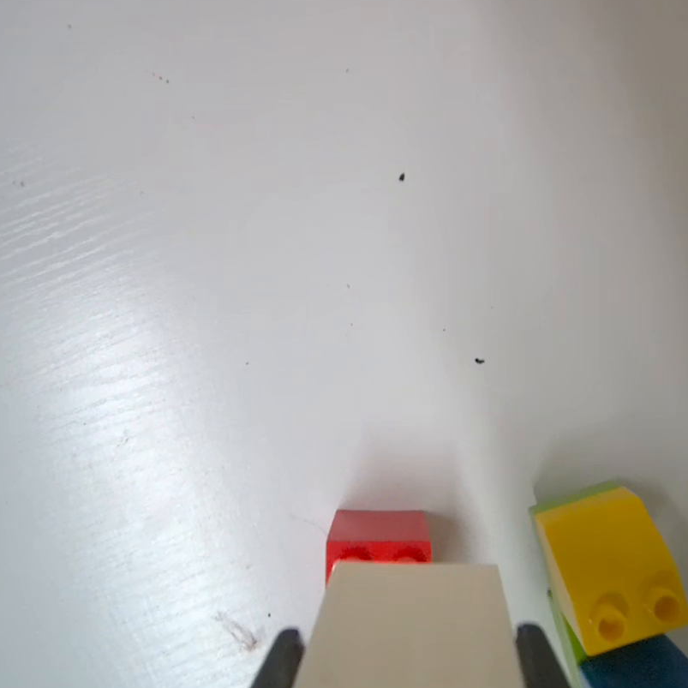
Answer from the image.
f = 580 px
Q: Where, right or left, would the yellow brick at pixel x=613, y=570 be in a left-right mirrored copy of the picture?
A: Left.
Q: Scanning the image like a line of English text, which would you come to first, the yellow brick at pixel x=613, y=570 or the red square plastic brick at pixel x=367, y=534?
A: The red square plastic brick.
